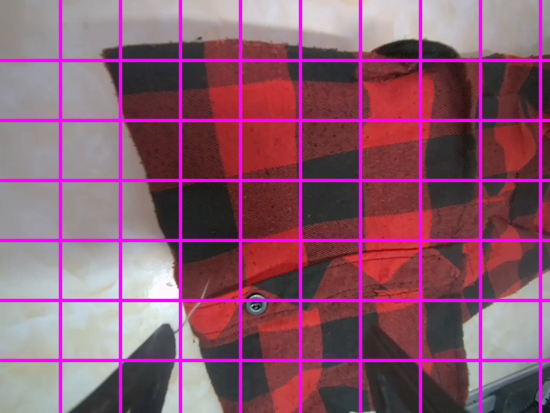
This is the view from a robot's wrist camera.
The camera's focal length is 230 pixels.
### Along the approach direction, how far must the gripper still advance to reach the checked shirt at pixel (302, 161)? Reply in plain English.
5.9 cm forward.

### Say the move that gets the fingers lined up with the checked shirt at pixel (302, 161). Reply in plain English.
You'd go 2.0 cm to the right and 5.2 cm up.

